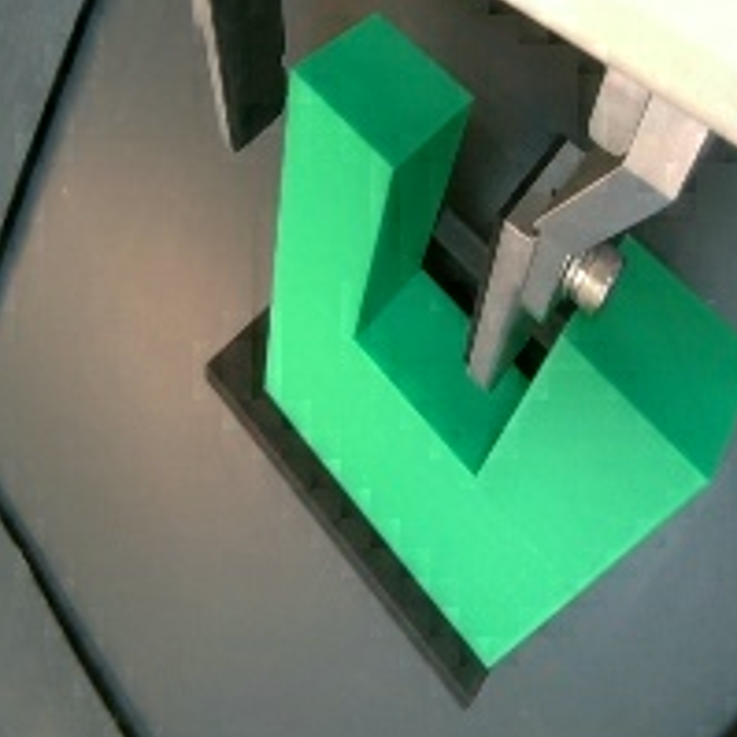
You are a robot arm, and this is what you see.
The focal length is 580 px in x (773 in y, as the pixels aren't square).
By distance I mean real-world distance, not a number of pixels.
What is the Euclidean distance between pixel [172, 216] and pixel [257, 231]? Just about 45 mm.
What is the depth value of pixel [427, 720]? Roughly 220 mm from the viewpoint.
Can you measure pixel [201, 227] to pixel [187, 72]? Roughly 52 mm.
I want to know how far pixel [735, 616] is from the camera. Close to 184 mm.
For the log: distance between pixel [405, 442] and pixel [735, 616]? I get 112 mm.
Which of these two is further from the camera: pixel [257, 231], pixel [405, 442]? Pixel [257, 231] sits farther back.
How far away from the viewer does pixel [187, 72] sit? I'd say 243 mm.
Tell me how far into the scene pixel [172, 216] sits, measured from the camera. Maybe 250 mm.
